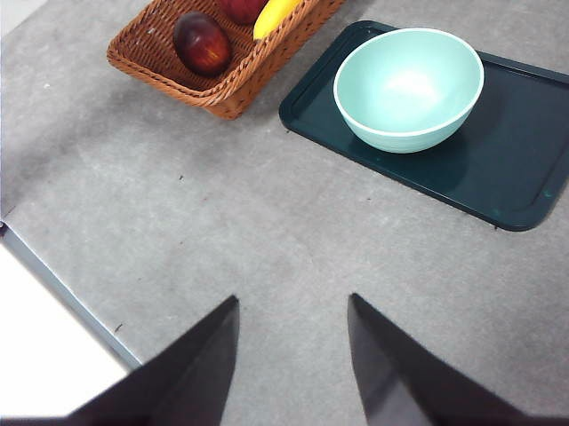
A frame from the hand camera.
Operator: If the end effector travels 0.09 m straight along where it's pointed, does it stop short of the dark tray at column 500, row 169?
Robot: yes
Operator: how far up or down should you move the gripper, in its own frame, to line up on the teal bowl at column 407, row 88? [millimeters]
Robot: Move 43 mm up.
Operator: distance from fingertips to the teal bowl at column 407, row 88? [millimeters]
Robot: About 329 mm from the teal bowl at column 407, row 88.
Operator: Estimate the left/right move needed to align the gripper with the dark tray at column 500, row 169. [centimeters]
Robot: 17.5 cm to the right or so.
